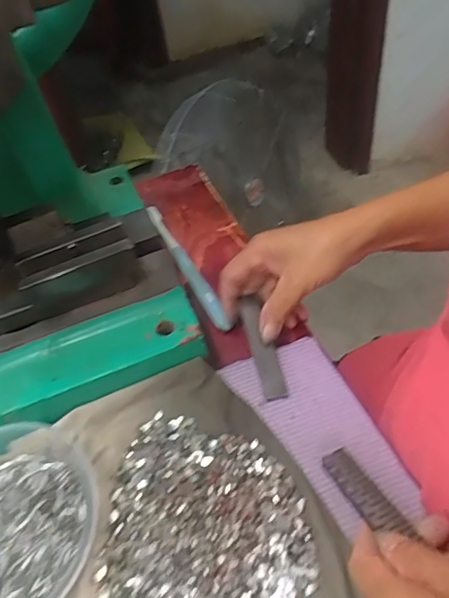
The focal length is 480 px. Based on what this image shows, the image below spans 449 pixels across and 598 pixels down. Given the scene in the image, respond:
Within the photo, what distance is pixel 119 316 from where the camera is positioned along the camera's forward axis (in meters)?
0.38

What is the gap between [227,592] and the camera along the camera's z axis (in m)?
0.29

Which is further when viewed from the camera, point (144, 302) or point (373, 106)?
point (373, 106)

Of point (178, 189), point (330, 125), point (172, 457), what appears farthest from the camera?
point (330, 125)

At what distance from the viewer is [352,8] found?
1400mm

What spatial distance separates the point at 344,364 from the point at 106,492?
0.27 metres

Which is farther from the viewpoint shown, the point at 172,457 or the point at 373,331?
the point at 373,331

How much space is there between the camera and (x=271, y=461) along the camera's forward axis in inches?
13.55

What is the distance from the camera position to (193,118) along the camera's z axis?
42.55 inches

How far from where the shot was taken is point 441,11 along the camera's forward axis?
4.439ft

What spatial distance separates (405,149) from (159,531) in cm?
169.6

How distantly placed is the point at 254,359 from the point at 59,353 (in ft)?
0.51

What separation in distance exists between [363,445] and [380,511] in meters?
0.05

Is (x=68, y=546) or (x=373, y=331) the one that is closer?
(x=68, y=546)

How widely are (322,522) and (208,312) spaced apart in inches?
7.53

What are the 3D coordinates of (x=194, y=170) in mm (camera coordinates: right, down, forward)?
(-37, -159, 591)

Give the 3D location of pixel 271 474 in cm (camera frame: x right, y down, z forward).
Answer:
(3.0, 11.7, 33.8)

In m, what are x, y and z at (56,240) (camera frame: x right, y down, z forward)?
(-0.130, -0.046, 0.365)

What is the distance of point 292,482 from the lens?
33.3 cm

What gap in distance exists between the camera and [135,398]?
370mm

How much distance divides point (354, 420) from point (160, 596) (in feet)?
0.57

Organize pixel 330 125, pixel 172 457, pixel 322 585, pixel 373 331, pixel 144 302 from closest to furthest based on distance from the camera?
pixel 322 585 < pixel 172 457 < pixel 144 302 < pixel 373 331 < pixel 330 125

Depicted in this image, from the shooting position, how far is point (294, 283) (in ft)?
1.30
